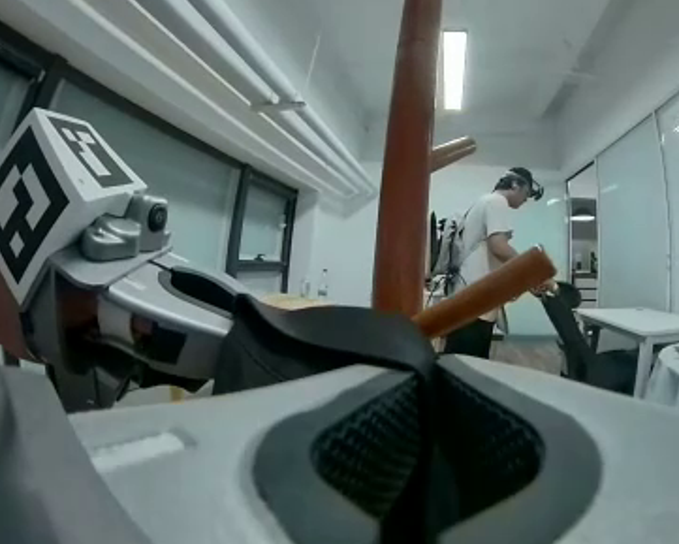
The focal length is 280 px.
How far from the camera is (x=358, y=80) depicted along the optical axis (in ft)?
10.377

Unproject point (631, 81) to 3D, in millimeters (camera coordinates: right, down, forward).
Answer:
(2518, -1656, 1267)

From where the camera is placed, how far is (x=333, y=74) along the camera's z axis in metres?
2.953

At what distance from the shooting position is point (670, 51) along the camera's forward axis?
720 millimetres

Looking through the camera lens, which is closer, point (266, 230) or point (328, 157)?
point (328, 157)

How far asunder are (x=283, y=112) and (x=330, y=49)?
155.9cm

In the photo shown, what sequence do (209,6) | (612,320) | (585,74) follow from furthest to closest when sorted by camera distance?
(585,74) → (612,320) → (209,6)

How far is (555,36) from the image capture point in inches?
64.08

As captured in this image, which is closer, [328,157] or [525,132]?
[328,157]

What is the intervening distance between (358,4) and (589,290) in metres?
4.490

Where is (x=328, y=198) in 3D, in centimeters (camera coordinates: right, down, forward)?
(-16.7, -93.1, 364.5)

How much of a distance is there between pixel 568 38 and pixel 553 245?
2716 millimetres

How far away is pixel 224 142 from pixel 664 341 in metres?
3.112

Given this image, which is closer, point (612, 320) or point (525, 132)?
point (612, 320)

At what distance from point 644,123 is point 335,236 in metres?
3.812

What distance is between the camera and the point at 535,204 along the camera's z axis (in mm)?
3251

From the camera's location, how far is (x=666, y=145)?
1.035m

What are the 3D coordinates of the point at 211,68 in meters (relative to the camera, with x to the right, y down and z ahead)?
(-0.807, -1.090, 1.397)

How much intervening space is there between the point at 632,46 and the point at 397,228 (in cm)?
326.3

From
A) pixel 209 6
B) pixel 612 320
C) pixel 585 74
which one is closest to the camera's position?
pixel 209 6

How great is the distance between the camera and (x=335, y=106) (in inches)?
126.27

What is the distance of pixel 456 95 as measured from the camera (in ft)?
7.657

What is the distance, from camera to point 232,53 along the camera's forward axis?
1.314 metres
